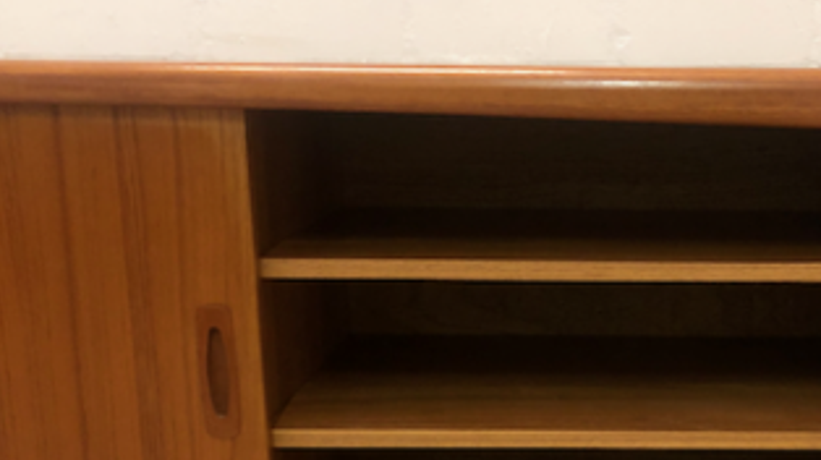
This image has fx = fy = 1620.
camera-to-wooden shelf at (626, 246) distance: 1.4 metres
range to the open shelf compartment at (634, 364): 1.6 metres
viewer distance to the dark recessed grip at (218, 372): 1.4 metres
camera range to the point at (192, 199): 1.3 metres
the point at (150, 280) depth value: 1.3 metres
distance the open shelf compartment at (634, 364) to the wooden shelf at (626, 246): 0.2 metres
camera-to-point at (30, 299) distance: 1.3 metres
